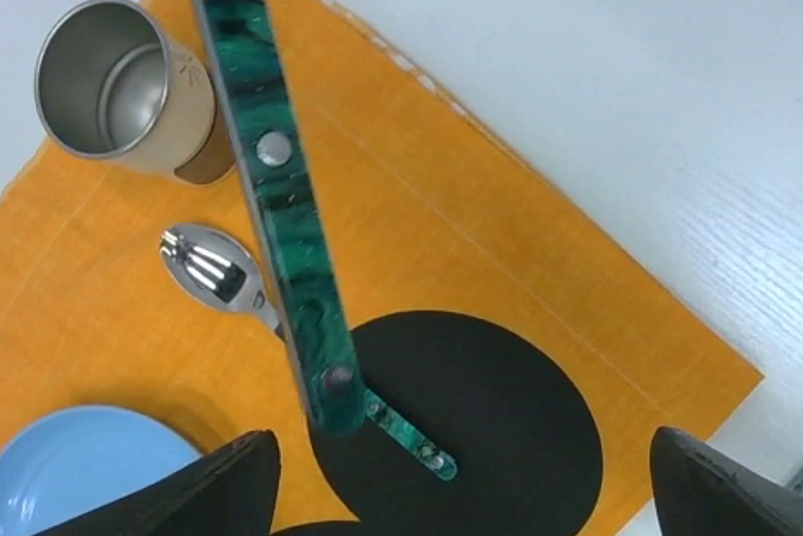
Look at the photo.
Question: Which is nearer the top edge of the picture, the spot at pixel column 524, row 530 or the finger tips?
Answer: The finger tips.

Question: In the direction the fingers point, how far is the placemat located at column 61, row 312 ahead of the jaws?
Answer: 0.210 meters.

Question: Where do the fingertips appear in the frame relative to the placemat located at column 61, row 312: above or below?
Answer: Below.

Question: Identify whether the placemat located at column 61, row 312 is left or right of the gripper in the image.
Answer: Left.

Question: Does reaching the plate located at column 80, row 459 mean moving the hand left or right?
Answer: Left.

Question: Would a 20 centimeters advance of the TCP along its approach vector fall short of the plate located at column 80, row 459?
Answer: No.

